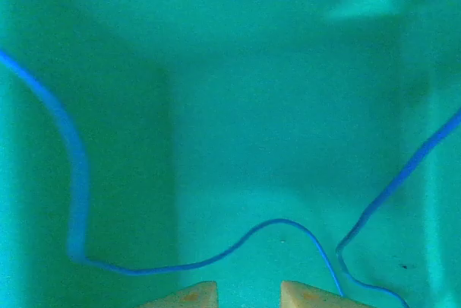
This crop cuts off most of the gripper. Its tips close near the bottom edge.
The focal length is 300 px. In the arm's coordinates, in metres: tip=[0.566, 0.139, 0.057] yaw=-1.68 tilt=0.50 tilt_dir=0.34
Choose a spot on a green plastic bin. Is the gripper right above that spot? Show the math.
Green plastic bin: pixel (288, 114)
Where the gripper would land: (268, 263)
Error right in the picture ≈ 0.010 m
Error up in the picture ≈ 0.064 m
Picture right, in the arm's axes = (cos(yaw), sin(yaw)) = (cos(-1.68), sin(-1.68)) = (-0.109, -0.994)
Picture up, in the arm's axes = (-sin(yaw), cos(yaw)) = (0.994, -0.109)
Move = error right · picture right + error up · picture up = 0.010 · (-0.109, -0.994) + 0.064 · (0.994, -0.109) = (0.063, -0.017) m
Target = tip + move = (0.566, 0.139) + (0.063, -0.017) = (0.629, 0.122) m
Length of the move = √(0.063² + (-0.017)²) = 0.065 m
Lined up (within 0.02 m)? 0.065 ≥ 0.02, so no
